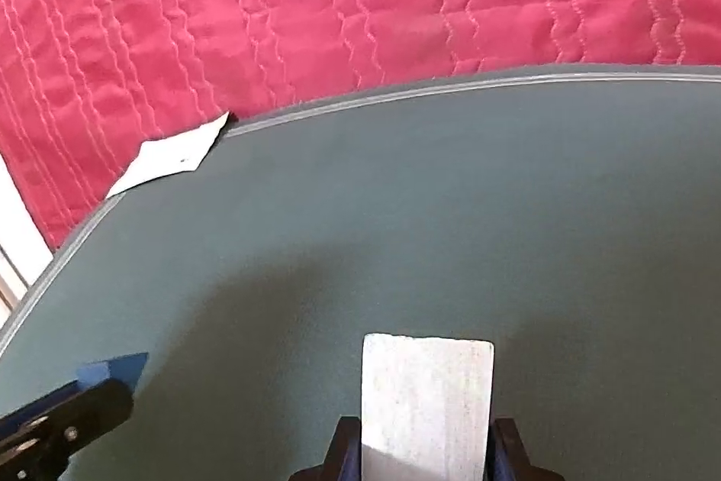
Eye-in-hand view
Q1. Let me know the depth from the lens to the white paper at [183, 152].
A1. Roughly 44.3 cm from the viewpoint.

